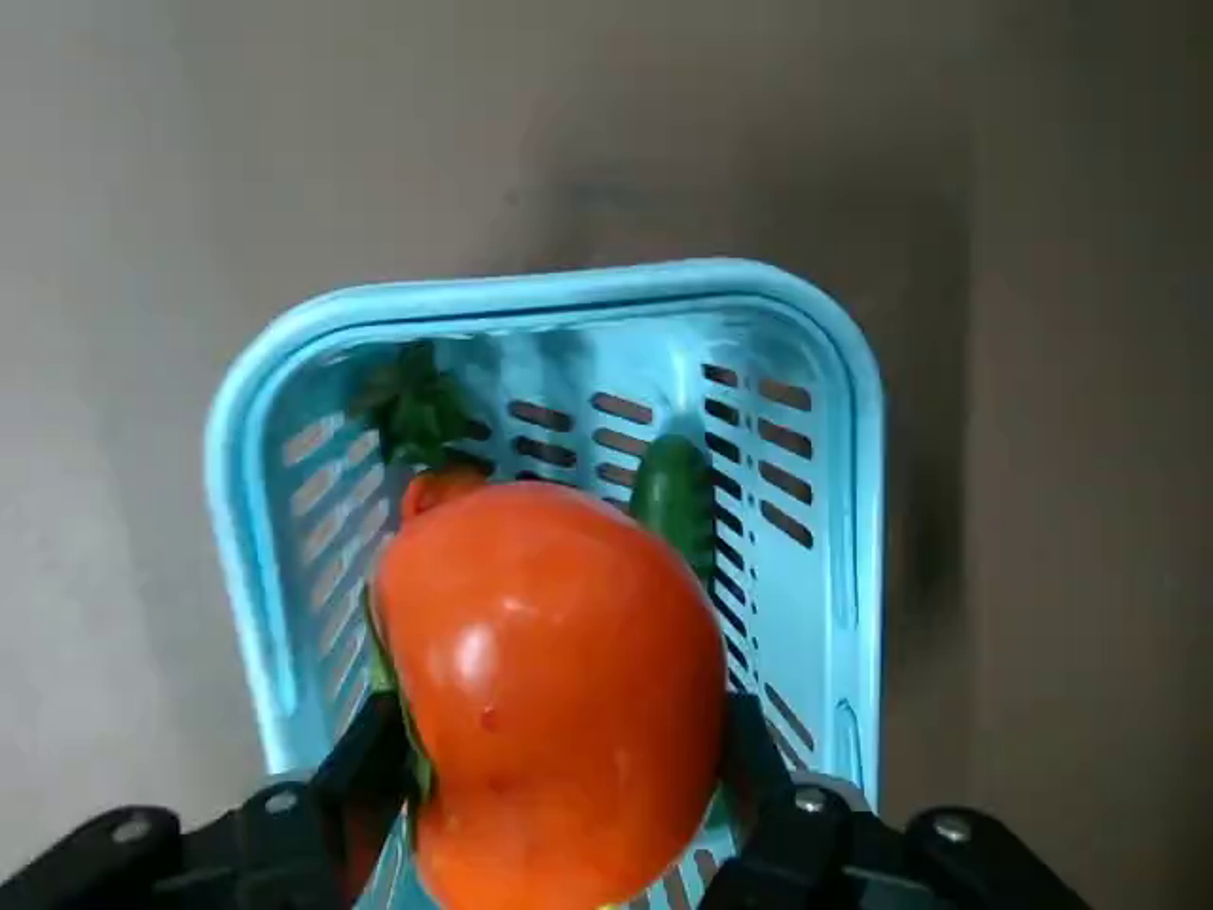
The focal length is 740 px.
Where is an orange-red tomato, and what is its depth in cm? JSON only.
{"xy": [552, 692], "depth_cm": 12.4}
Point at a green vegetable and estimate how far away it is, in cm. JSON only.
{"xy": [668, 497], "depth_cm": 34.3}
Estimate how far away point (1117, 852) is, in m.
0.488
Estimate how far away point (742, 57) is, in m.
0.340
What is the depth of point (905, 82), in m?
0.354
